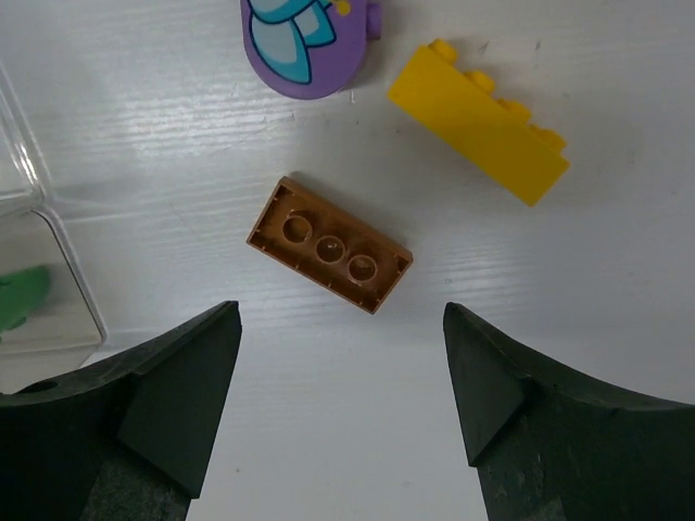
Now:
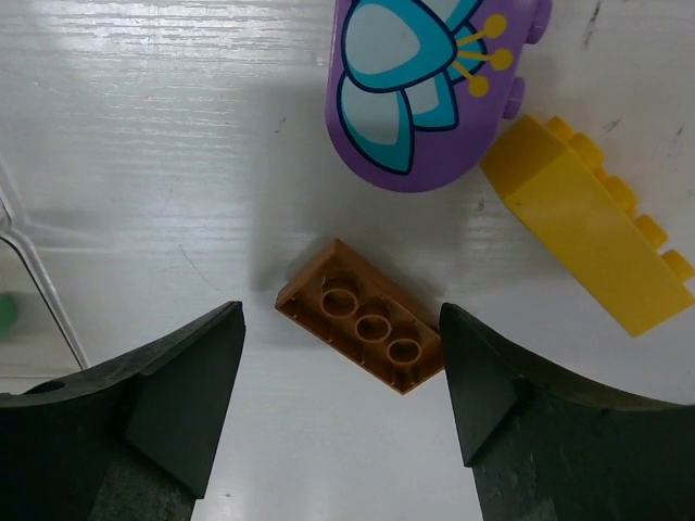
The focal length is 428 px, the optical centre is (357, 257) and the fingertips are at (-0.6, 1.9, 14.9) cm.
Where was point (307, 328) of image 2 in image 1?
[274, 257]
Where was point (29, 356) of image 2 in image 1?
[60, 327]
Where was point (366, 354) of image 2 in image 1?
[333, 279]
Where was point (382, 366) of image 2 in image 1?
[349, 289]
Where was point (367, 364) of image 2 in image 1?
[333, 286]
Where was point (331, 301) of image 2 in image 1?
[290, 229]
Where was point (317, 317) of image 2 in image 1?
[284, 249]
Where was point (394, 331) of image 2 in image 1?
[351, 252]
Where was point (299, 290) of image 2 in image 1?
[261, 222]
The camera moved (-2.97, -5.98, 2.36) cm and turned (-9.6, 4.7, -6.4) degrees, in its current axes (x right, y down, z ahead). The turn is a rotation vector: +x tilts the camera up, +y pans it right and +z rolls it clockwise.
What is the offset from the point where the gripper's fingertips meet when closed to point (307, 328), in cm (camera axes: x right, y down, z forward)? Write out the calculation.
Same point in image 1: (274, 257)
Lens distortion: small
Without the rotation = (274, 257) rotated by (9.6, -4.7, 6.4) degrees = (240, 172)
Disparity in y = 172 - 328 = -156 px
Pixels from centre = 172 - 257 = -85 px
Depth = (focal length · move down - pixels from centre · move ahead) / disparity = (428 · (-5.98) - (-85) · 2.36) / (-156) = (-2559.44 - (-200.6)) / (-156) = -2358.84 / (-156) = 15.1 cm
Right of the camera = (x - centre x) · depth / focal length = (307 - 357) · 15.1 / 428 = -1.8 cm
Down from the camera = (y - centre y) · depth / focal length = (328 - 257) · 15.1 / 428 = 2.5 cm
From the fingertips = (right, down, depth) - fingertips = (-1.8, 2.5, 15.1) - (-0.6, 1.9, 14.9) = (-1.2, 0.6, 0.2) cm
Would closing now pinch that exact spot? yes
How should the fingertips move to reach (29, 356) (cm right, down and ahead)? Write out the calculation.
Same point in image 1: (60, 327)
Lens distortion: small
Without the rotation = (60, 327) rotated by (9.6, -4.7, 6.4) degrees = (5, 220)
Disparity in y = 220 - 356 = -136 px
Pixels from centre = 220 - 257 = -37 px
Depth = (focal length · move down - pixels from centre · move ahead) / disparity = (428 · (-5.98) - (-37) · 2.36) / (-136) = (-2559.44 - (-87.32)) / (-136) = -2472.12 / (-136) = 18.2 cm
Right of the camera ≈ -14.1 cm
Down from the camera ≈ 4.3 cm
From the fingertips = (right, down, depth) - fingertips = (-14.1, 4.3, 18.2) - (-0.6, 1.9, 14.9) = (-13.5, 2.4, 3.3) cm
Would closing now pinch that exact spot? no
